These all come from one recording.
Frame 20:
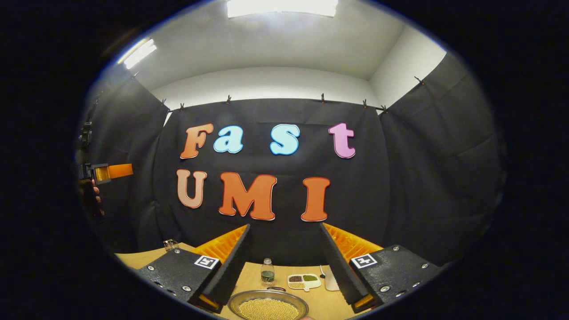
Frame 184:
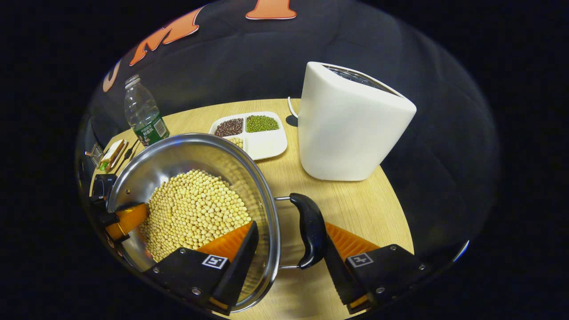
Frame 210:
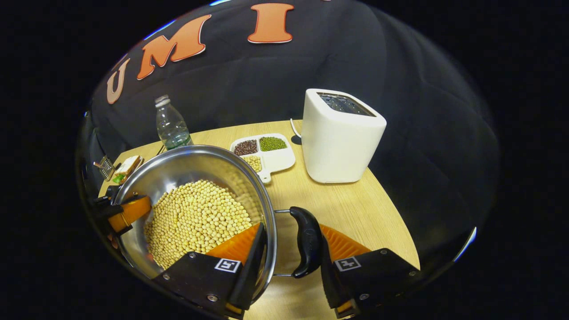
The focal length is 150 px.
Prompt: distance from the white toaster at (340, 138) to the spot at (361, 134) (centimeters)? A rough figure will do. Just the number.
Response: 4

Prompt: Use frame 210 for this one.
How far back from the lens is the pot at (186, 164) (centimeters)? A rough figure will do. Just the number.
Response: 21

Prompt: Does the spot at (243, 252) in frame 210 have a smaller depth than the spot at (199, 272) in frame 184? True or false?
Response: False

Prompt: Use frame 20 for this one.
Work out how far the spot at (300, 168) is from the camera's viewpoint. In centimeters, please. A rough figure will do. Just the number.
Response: 82

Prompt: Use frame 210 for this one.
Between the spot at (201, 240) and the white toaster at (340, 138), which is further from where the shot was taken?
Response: white toaster at (340, 138)

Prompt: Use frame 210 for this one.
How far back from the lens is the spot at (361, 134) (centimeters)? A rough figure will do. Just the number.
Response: 21

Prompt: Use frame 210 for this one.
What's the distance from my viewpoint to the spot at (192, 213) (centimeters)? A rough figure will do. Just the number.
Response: 19

